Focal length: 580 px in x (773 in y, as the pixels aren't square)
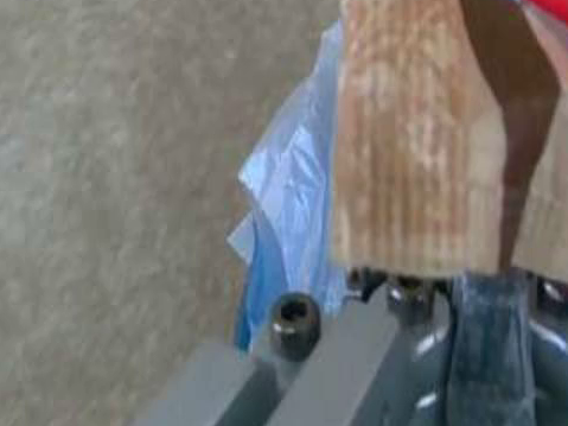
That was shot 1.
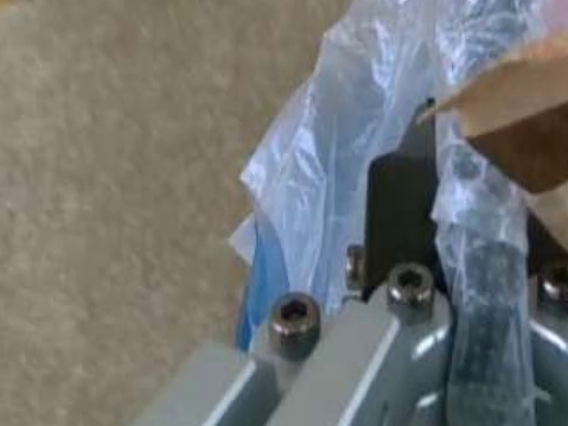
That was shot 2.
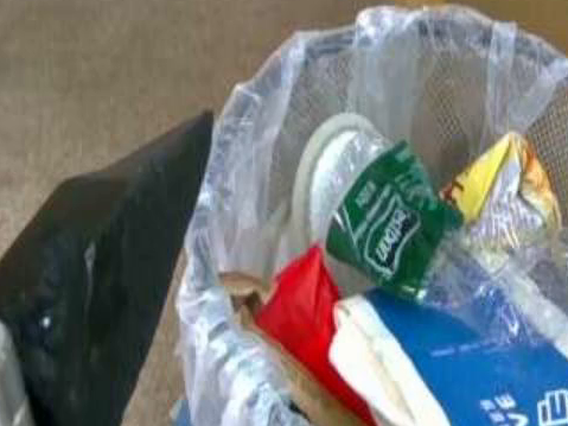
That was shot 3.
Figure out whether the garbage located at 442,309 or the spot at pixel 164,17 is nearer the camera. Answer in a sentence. It's the garbage located at 442,309.
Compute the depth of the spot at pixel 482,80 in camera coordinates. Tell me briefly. Close to 12.9 inches.
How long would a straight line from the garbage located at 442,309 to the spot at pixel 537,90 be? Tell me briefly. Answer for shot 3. approx 4.5 inches
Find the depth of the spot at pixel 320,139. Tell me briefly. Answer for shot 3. Maybe 12.6 inches.
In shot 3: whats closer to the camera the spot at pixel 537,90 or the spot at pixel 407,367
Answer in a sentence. It's the spot at pixel 407,367.
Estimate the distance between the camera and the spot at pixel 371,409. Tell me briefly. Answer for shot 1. 3.3 inches, roughly.
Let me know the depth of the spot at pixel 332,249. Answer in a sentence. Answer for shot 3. It's about 11.7 inches away.
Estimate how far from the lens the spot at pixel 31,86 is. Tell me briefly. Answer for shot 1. About 16.2 inches.
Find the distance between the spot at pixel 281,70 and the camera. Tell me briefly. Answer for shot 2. 15.7 inches.
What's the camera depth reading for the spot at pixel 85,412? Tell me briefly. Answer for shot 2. About 14.0 inches.
